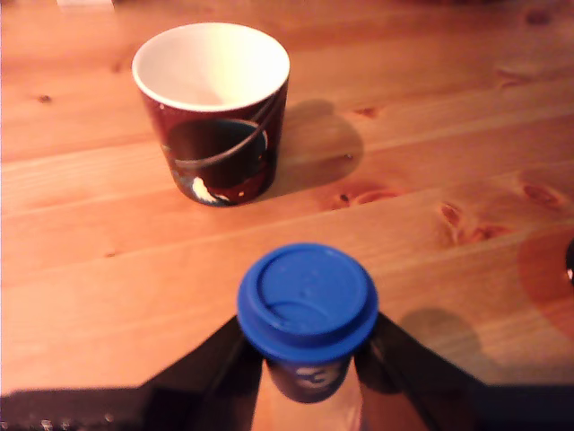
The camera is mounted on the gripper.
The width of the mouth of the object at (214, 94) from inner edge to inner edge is 8 centimetres.
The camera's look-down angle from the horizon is 51 deg.
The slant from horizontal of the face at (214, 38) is 78 deg.
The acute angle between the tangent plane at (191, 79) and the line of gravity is 5 deg.
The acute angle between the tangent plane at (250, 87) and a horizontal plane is 85 deg.
